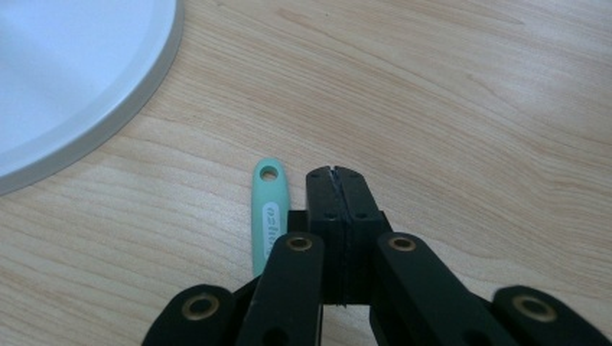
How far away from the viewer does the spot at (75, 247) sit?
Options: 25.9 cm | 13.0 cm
13.0 cm
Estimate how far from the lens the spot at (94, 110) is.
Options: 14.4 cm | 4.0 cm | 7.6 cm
14.4 cm
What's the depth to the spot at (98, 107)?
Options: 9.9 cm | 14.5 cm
14.5 cm
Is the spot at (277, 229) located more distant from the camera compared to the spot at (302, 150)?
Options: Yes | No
No
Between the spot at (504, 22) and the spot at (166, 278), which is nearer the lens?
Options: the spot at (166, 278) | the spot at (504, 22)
the spot at (166, 278)
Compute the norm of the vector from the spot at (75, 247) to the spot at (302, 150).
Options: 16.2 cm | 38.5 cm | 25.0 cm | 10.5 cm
10.5 cm
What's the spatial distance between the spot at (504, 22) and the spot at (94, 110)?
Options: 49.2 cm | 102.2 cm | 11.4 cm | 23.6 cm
23.6 cm
